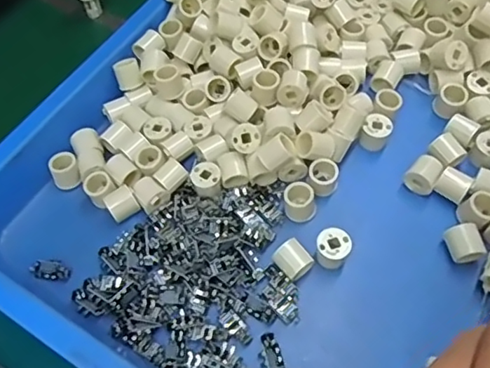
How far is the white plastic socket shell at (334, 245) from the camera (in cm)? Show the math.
Edges: (333, 227), (333, 269)
Real size ≈ 2.6 cm
Apparent size = 269 - 227 = 42 px
Focal length ≈ 560 px
Depth = focal length * real size / apparent size = 560 * 2.6 / 42 = 34.7 cm
